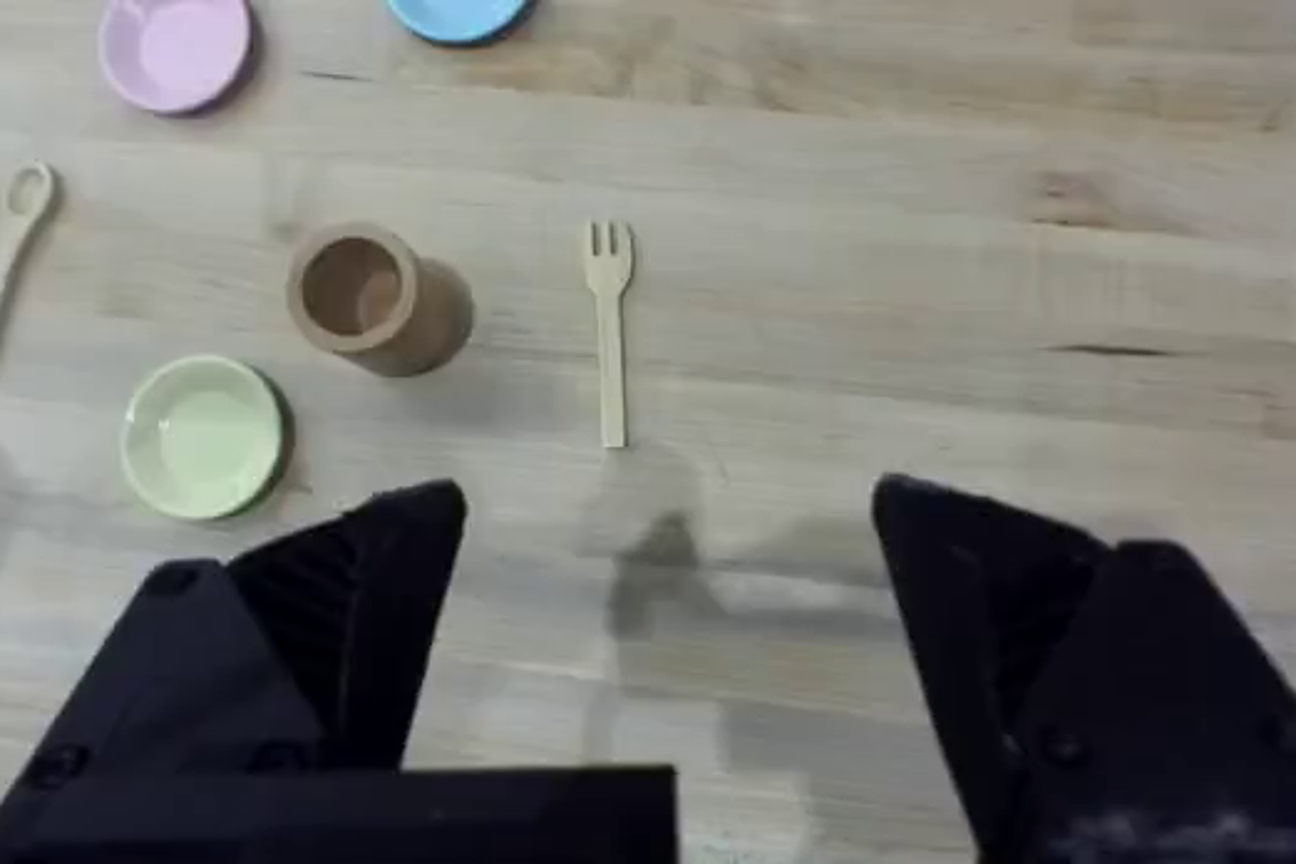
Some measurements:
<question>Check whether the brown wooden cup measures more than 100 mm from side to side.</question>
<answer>no</answer>
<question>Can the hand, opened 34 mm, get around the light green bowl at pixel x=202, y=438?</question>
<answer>no</answer>
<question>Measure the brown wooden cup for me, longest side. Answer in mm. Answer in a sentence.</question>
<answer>In real life, the brown wooden cup is about 81 mm long.</answer>
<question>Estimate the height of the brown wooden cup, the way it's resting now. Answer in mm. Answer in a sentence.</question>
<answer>The brown wooden cup rises 56 mm from the table.</answer>
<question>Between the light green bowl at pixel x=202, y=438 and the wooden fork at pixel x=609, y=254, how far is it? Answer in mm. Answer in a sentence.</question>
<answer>The wooden fork at pixel x=609, y=254 and the light green bowl at pixel x=202, y=438 sit about 216 mm from each other.</answer>
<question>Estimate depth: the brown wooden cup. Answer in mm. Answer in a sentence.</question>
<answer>Looking through the camera, the brown wooden cup is about 427 mm away.</answer>
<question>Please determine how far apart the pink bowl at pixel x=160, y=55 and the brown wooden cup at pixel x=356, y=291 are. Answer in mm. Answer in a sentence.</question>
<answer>The real-world distance between the pink bowl at pixel x=160, y=55 and the brown wooden cup at pixel x=356, y=291 is approximately 174 mm.</answer>
